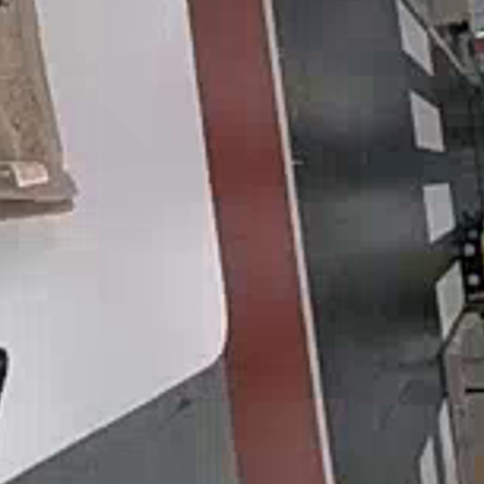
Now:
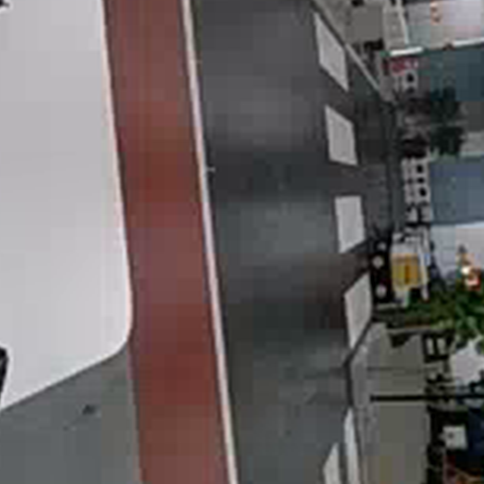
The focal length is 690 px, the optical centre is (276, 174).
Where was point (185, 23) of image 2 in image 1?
[266, 17]
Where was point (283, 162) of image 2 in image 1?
[367, 151]
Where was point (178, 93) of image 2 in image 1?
[262, 87]
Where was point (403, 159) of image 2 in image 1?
out of view
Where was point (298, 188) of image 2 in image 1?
[385, 177]
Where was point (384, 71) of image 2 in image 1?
[469, 53]
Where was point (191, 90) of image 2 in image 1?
[274, 83]
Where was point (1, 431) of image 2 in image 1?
[103, 427]
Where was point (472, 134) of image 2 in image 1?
out of view
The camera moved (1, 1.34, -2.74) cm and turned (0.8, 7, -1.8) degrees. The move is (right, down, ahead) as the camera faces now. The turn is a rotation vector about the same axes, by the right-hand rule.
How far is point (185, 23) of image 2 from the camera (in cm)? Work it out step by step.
Same point in image 1: (266, 17)
Lens distortion: small
Corrected for the turn = (266, 17) rotated by (-0.8, -7, 1.8) degrees = (186, 24)
Parallax in x = 186 − 185 = 1 px, too small to triangulate
Depth by eye ≈ 333.5 cm
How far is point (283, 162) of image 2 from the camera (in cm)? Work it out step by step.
Same point in image 1: (367, 151)
Lens distortion: small
Corrected for the turn = (367, 151) rotated by (-0.8, -7, 1.8) degrees = (283, 162)
Parallax in x = 283 − 283 = 0 px, too small to triangulate
Depth by eye ≈ 494.7 cm
